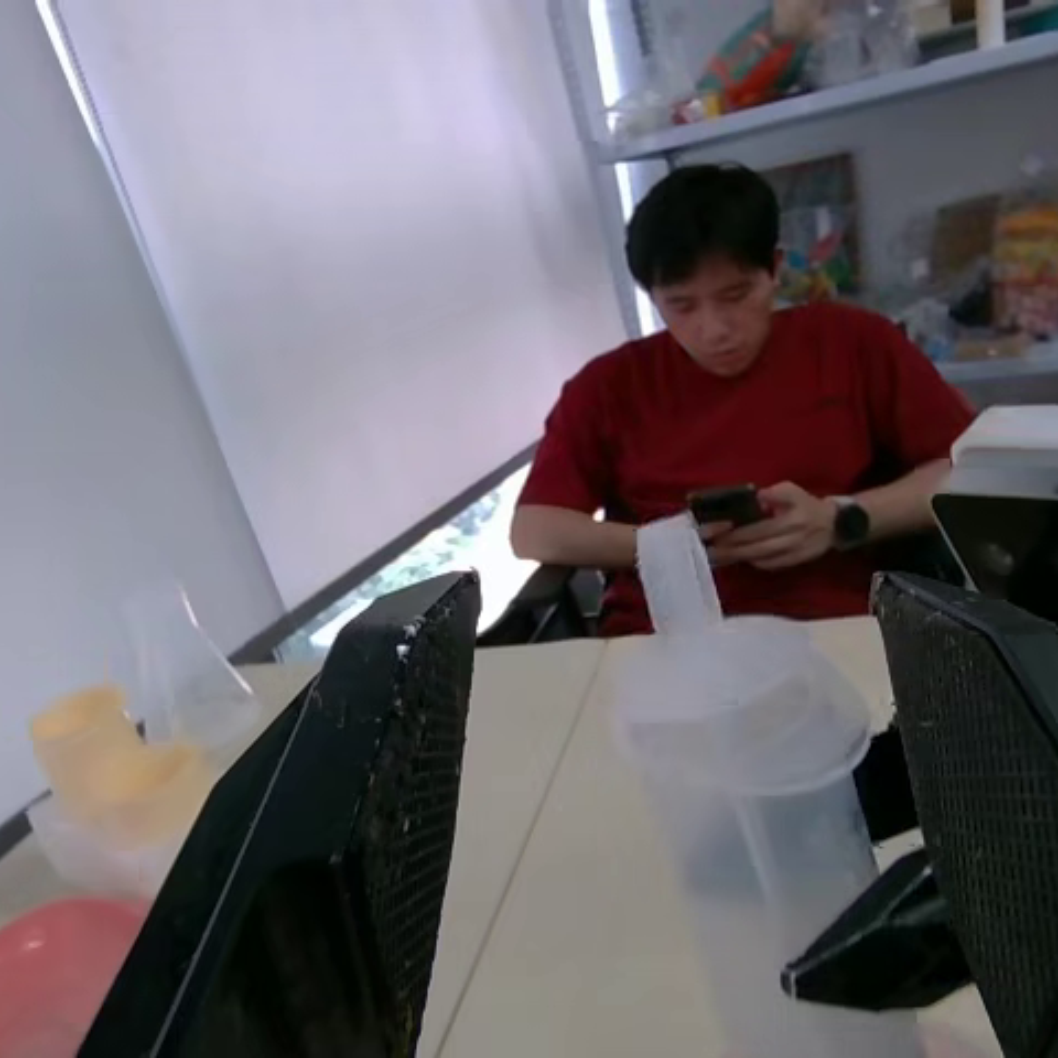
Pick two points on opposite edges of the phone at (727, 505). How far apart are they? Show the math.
Real size ~ 7.8 cm
Endpoints: (688, 505), (761, 505)
Apparent size = 761 - 688 = 73 px
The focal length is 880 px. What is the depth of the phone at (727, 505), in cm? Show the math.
Depth = focal length * real size / apparent size = 880 * 7.8 / 73 = 94.0 cm
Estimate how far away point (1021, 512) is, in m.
0.186
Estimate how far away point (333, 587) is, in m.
1.124
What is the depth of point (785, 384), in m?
1.132
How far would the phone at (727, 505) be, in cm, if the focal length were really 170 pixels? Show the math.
Depth = focal length * real size / apparent size = 170 * 7.8 / 73 = 18.2 cm
